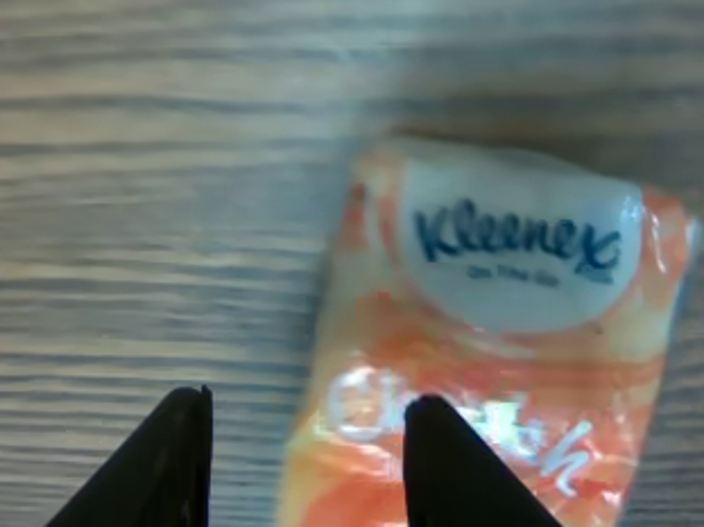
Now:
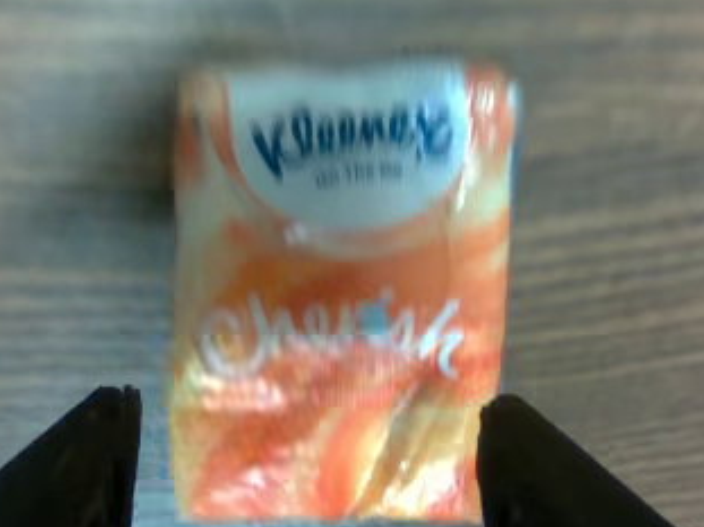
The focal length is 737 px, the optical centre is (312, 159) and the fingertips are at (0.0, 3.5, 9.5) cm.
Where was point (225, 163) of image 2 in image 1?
[384, 240]
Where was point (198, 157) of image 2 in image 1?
[359, 227]
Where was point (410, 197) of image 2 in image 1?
[564, 308]
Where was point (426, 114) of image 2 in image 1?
[595, 230]
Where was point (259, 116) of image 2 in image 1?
[424, 206]
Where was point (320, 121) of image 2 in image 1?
[483, 220]
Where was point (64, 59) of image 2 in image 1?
[239, 151]
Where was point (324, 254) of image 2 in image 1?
[465, 345]
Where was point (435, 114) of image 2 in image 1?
[605, 232]
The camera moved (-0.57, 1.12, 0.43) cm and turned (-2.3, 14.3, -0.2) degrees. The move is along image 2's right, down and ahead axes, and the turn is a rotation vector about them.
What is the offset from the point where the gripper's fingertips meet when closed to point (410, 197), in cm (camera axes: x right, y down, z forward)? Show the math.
Match in image 1: (564, 308)
Lens distortion: small
Corrected for the turn = (564, 308) rotated by (2.3, -14.3, 0.2) degrees = (370, 271)
Disparity in y = 271 - 197 = 74 px
Pixels from centre = 271 - 159 = 112 px
Depth = (focal length * move down - pixels from centre * move ahead) / disparity = (737 * 1.12 - 112 * 0.43) / 74 = (825.44 - 48.16) / 74 = 777.28 / 74 = 10.5 cm
Right of the camera = (x - centre x) * depth / focal length = (410 - 312) * 10.5 / 737 = 1.4 cm
Down from the camera = (y - centre y) * depth / focal length = (197 - 159) * 10.5 / 737 = 0.5 cm
From the fingertips = (right, down, depth) - fingertips = (1.4, 0.5, 10.5) - (0.0, 3.5, 9.5) = (1.4, -3.0, 1.0) cm
Is that point where the fingertips would close? no
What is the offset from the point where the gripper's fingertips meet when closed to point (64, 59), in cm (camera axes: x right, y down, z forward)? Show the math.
Match in image 1: (239, 151)
Lens distortion: small
Corrected for the turn = (239, 151) rotated by (2.3, -14.3, 0.2) degrees = (44, 119)
Disparity in y = 119 - 59 = 60 px
Pixels from centre = 119 - 159 = -40 px
Depth = (focal length * move down - pixels from centre * move ahead) / disparity = (737 * 1.12 - (-40) * 0.43) / 60 = (825.44 - (-17.2)) / 60 = 842.64 / 60 = 14.0 cm
Right of the camera = (x - centre x) * depth / focal length = (64 - 312) * 14.0 / 737 = -4.7 cm
Down from the camera = (y - centre y) * depth / focal length = (59 - 159) * 14.0 / 737 = -1.9 cm
From the fingertips = (right, down, depth) - fingertips = (-4.7, -1.9, 14.0) - (0.0, 3.5, 9.5) = (-4.7, -5.4, 4.5) cm
Is that point where the fingertips would close? no
